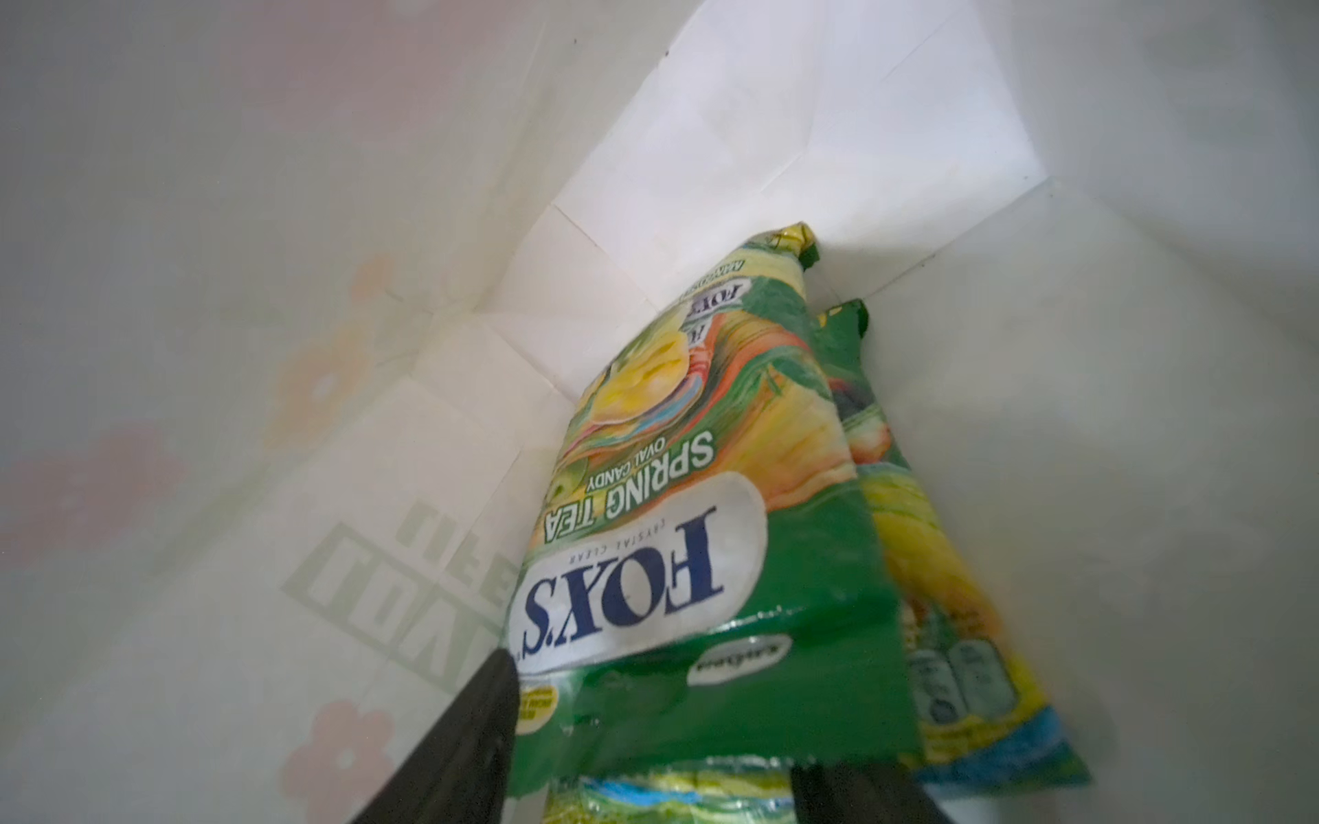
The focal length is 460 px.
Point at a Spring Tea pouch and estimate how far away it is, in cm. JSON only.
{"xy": [703, 633], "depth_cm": 10.3}
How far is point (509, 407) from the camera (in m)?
0.221
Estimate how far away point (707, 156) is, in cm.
16.5
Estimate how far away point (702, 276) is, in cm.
19.6
